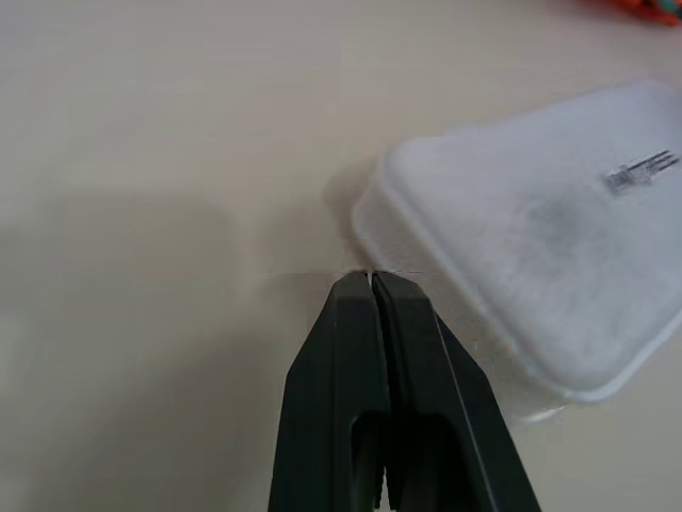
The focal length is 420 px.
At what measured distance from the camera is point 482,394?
63 millimetres

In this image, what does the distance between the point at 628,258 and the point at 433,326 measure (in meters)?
0.08

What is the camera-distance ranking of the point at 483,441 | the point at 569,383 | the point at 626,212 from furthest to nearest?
the point at 626,212 > the point at 569,383 > the point at 483,441

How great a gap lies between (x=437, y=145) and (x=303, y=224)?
4.6cm

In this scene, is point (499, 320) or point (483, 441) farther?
point (499, 320)

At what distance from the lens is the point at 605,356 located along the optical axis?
3.72 inches

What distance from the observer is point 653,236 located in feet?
0.41

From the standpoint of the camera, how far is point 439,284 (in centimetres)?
10.6

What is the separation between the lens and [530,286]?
0.328ft

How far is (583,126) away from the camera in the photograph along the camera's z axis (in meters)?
0.15

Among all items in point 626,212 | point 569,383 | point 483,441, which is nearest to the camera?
point 483,441

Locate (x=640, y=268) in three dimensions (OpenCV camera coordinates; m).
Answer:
(0.083, 0.003, 0.115)

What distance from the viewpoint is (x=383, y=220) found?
4.60 inches

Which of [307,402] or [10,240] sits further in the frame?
[10,240]

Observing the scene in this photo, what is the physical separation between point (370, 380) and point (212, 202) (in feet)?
0.28

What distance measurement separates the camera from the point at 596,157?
5.55 inches

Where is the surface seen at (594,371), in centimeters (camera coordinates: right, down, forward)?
(5.6, 2.5, 9.2)

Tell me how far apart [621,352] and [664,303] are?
26 millimetres

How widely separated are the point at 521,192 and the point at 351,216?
51 mm

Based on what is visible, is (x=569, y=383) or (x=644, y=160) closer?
(x=569, y=383)

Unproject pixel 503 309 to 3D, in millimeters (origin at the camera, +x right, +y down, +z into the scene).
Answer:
(37, 12, 96)

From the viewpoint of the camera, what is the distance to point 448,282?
10.3 centimetres
